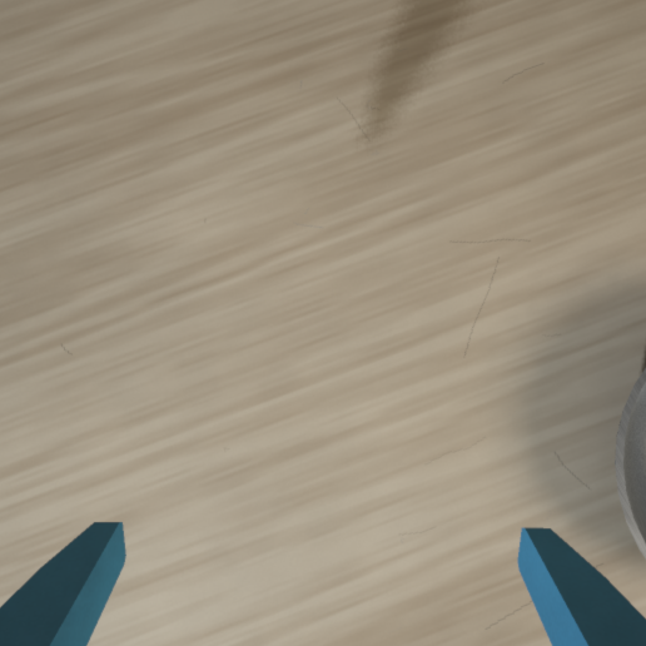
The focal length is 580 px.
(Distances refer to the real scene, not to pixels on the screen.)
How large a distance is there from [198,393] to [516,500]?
13.7cm

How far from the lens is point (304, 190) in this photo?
0.246 metres

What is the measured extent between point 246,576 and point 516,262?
170 mm

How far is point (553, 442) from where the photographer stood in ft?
0.778

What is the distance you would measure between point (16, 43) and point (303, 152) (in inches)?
5.39

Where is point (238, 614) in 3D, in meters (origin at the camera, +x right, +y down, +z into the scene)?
(-0.033, 0.115, 0.230)

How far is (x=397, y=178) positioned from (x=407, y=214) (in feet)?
0.054

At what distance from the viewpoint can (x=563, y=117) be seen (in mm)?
251

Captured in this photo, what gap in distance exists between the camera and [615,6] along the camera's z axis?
0.256m

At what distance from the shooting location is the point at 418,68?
0.828 feet

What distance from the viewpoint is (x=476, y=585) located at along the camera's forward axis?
0.760ft

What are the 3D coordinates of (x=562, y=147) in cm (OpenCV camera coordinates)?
(10.4, -7.6, 24.9)

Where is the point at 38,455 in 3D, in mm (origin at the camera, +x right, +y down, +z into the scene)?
(-116, 54, 235)

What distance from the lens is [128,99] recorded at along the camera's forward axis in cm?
25.0

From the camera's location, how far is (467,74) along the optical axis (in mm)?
252

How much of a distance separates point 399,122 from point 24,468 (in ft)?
0.703

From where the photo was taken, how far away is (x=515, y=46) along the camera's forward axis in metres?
0.254

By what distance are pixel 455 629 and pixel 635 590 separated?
0.074 metres
